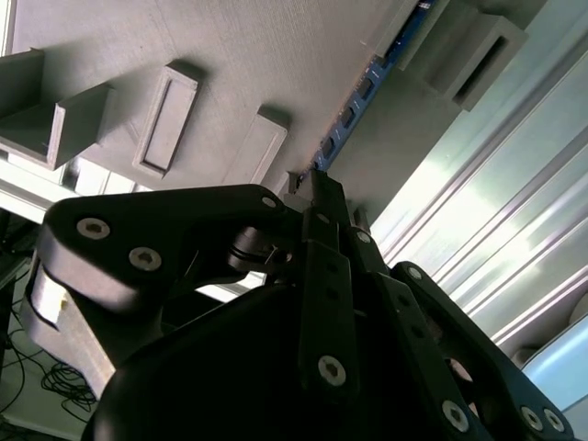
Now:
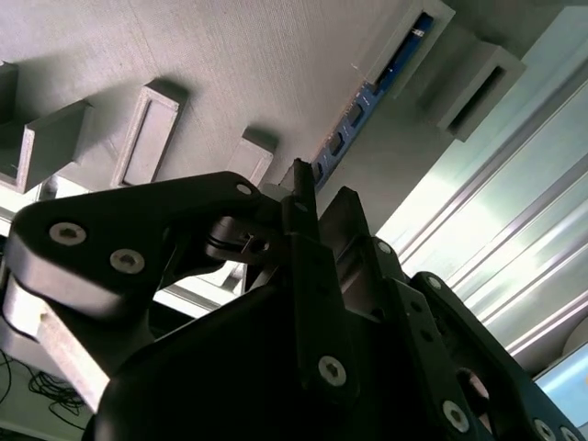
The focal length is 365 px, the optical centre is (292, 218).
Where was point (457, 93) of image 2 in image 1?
[461, 64]
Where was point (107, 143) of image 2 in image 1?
[128, 125]
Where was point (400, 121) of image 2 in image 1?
[407, 96]
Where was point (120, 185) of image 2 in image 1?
[141, 164]
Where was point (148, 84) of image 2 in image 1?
[168, 65]
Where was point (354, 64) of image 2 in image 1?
[362, 41]
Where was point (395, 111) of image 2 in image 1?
[402, 86]
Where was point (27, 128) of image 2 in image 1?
[58, 106]
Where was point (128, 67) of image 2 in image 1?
[148, 49]
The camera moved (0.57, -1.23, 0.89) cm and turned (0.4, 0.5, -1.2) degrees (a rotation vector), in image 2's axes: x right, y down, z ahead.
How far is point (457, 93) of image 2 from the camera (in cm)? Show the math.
Same point in image 1: (461, 64)
Lens distortion: small
Without the rotation = (461, 64) rotated by (-0.4, -0.5, 1.2) degrees = (460, 71)
Parallax in y = 71 - 93 = -22 px
Pixels from centre = 71 - 218 = -147 px
Depth = (focal length × move down - pixels from centre × move ahead) / parallax = (365 × (-1.23) - (-147) × 0.89) / (-22) = (-448.95 - (-130.83)) / (-22) = -318.12 / (-22) = 14.5 cm
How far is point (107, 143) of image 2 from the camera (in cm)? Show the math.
Same point in image 1: (128, 125)
Lens distortion: small
Without the rotation = (128, 125) rotated by (-0.4, -0.5, 1.2) degrees = (126, 124)
Parallax in x = 126 - 107 = 19 px
Pixels from centre = 126 - 292 = -166 px
Depth = (focal length × move right - pixels from centre × move ahead) / parallax = (365 × 0.57 - (-166) × 0.89) / 19 = (208.05 - (-147.74)) / 19 = 355.79 / 19 = 18.7 cm
